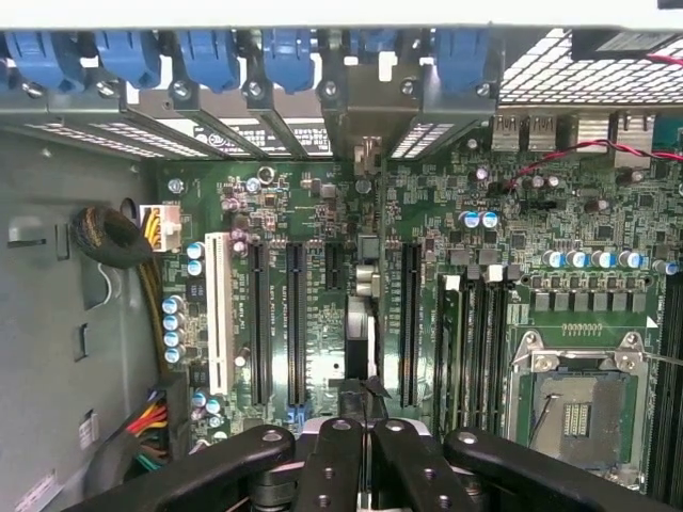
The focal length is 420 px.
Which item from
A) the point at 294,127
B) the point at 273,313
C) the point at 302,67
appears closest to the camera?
the point at 302,67

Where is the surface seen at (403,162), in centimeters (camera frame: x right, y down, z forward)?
(3.3, -5.2, 22.1)

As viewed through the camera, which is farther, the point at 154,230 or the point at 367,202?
the point at 367,202

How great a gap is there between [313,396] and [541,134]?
18.1 cm

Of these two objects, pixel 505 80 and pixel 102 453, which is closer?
pixel 505 80

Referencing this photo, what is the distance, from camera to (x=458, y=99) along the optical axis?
0.112 m

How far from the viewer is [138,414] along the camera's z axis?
0.201 meters

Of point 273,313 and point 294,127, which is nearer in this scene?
point 294,127

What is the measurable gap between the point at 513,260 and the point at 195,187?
0.176 m

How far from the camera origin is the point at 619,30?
7.3cm

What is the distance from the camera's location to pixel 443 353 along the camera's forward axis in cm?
23.2

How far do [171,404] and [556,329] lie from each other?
0.210 meters

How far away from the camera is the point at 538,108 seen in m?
0.184

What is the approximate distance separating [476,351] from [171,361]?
6.58 inches

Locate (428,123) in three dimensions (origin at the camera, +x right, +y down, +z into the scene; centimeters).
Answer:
(2.7, -4.2, 12.8)

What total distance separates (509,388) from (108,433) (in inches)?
8.13

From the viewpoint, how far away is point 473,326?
0.752 ft

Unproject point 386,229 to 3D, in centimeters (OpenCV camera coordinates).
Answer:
(2.5, -1.7, 22.6)

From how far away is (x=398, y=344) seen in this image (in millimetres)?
231

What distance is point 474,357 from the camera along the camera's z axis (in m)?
0.231

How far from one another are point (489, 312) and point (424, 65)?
0.153m

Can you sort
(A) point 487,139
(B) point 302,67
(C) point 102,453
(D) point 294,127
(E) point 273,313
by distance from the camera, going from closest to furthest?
(B) point 302,67, (D) point 294,127, (C) point 102,453, (A) point 487,139, (E) point 273,313

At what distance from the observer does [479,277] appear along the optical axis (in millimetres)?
220
